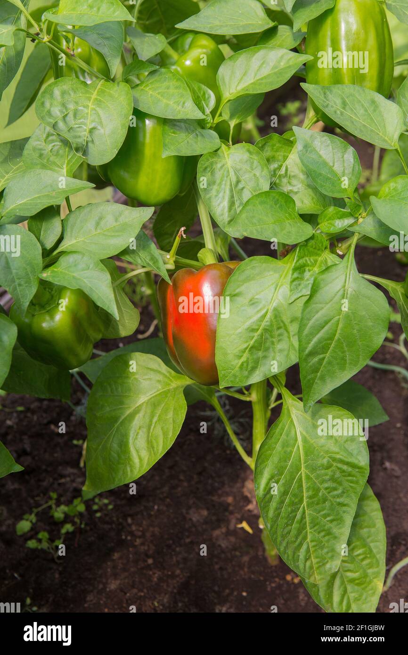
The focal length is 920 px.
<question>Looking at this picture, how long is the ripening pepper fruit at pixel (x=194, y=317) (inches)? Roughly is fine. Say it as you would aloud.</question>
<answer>Three inches.</answer>
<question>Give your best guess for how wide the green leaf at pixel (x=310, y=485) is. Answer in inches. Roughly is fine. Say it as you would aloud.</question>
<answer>Three inches.</answer>
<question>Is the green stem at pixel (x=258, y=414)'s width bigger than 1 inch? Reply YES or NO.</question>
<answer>NO.</answer>
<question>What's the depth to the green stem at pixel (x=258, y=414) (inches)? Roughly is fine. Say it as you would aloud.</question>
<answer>Thirty-one inches.</answer>
